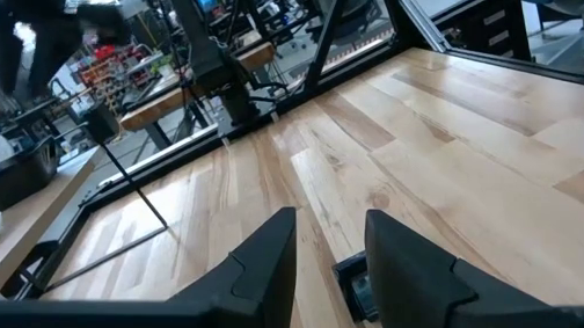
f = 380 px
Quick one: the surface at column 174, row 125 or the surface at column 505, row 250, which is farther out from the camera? the surface at column 174, row 125
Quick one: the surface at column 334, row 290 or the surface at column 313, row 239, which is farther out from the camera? the surface at column 313, row 239
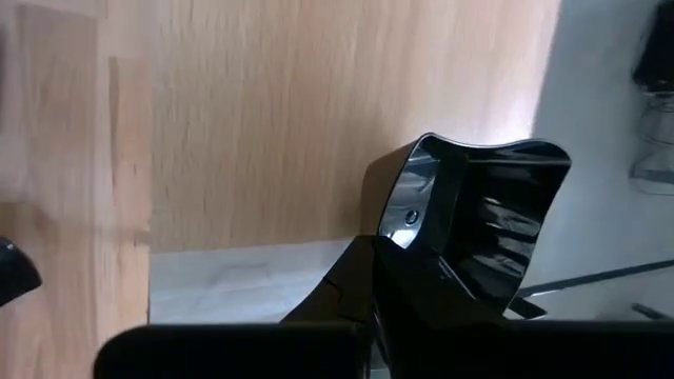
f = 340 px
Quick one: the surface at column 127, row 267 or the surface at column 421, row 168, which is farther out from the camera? the surface at column 127, row 267
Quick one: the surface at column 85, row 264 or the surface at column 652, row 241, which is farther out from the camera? the surface at column 652, row 241
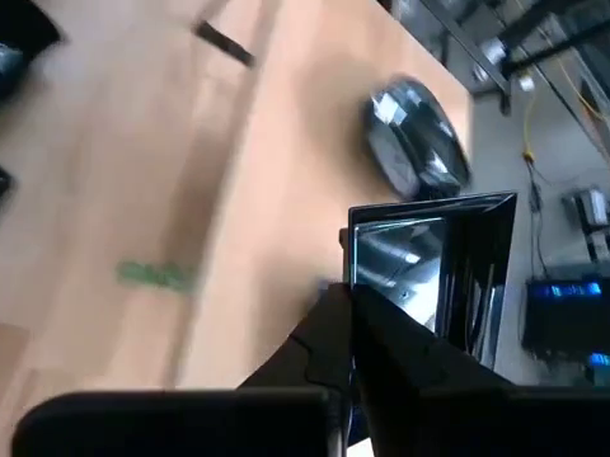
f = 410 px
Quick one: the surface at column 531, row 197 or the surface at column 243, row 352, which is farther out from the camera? the surface at column 531, row 197
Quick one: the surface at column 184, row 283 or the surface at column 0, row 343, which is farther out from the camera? the surface at column 184, row 283
